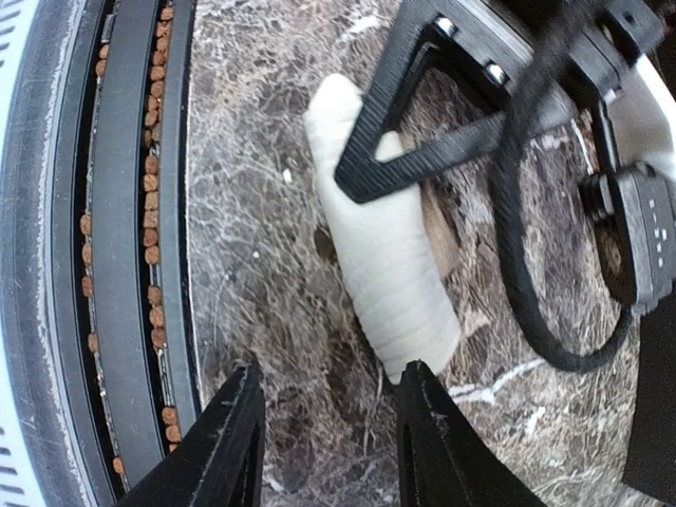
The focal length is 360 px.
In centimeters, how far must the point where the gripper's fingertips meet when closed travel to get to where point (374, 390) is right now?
7.5

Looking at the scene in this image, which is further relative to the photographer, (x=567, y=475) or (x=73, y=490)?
(x=567, y=475)

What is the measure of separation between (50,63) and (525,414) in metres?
0.299

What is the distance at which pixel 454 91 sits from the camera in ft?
0.538

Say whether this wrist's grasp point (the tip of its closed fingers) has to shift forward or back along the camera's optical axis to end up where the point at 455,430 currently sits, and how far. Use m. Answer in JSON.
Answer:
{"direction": "back", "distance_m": 0.028}

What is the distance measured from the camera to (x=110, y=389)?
123mm

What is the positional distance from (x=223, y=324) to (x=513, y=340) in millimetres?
140

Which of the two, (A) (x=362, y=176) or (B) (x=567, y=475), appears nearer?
(A) (x=362, y=176)

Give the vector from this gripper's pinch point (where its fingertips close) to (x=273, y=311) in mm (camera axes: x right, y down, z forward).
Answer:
(-22, -8, 59)

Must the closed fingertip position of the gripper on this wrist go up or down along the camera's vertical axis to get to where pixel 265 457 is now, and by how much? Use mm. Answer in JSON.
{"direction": "down", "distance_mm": 56}

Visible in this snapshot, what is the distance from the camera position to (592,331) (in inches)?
7.11

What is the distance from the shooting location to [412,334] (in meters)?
0.123

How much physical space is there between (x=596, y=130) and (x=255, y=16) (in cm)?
15.4

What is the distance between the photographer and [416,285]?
4.86 inches

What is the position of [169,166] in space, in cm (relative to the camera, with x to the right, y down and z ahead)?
(-6.4, -3.5, 13.4)

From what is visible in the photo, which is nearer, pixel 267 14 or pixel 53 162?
pixel 53 162

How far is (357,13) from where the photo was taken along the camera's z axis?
15.4cm

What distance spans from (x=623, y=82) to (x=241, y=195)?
5.36 inches

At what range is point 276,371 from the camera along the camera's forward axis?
13.9cm

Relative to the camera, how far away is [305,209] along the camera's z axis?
14.4 centimetres

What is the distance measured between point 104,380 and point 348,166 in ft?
0.421

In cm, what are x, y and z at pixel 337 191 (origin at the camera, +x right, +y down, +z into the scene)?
(0.4, -2.2, 12.7)

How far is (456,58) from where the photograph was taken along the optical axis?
0.103 m

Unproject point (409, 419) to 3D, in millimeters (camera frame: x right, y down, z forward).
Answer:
(18, 36, 72)

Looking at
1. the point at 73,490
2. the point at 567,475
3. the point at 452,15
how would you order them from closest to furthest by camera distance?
1. the point at 452,15
2. the point at 73,490
3. the point at 567,475

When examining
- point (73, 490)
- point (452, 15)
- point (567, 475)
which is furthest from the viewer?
point (567, 475)

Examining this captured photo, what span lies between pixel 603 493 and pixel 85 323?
36.5 centimetres
